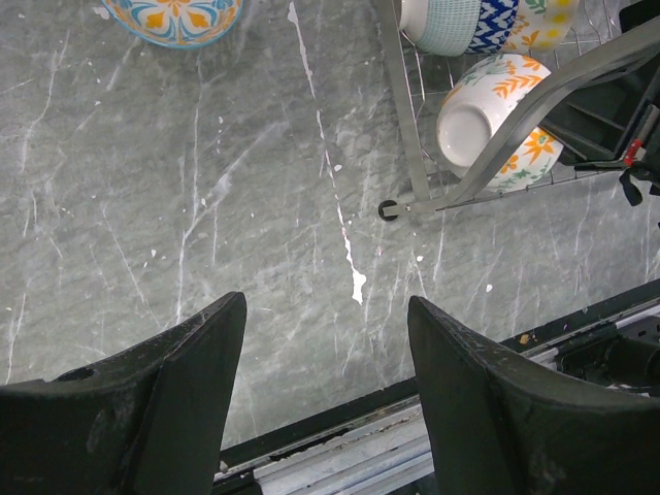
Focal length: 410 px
Depth estimate for the point at (x=70, y=242), please.
(1) 76.7 centimeters (2) 52.5 centimeters (3) 112.0 centimeters (4) 35.9 centimeters

4

Note to self: check how much farther the point at (x=369, y=228) is from the camera than the point at (x=631, y=149).
(1) 14.8 centimeters (2) 31.1 centimeters

1

distance camera the point at (x=207, y=325)
(1) 3.0 centimeters (2) 1.6 centimeters (3) 5.7 centimeters (4) 10.9 centimeters

4

How far does the point at (x=34, y=229) lie from the point of view of this shot?
(1) 18.1 centimeters (2) 35.0 centimeters

2

What distance is the point at (x=523, y=315) from the camera at?
(1) 79.3 centimeters (2) 52.5 centimeters

2

Checking: how far is the point at (x=306, y=354) from my camera right now?
(1) 23.8 centimeters (2) 43.3 centimeters

2

Quick check: how far is the point at (x=70, y=242) from the point at (x=306, y=354)?
(1) 25.1 centimeters (2) 16.1 centimeters

1

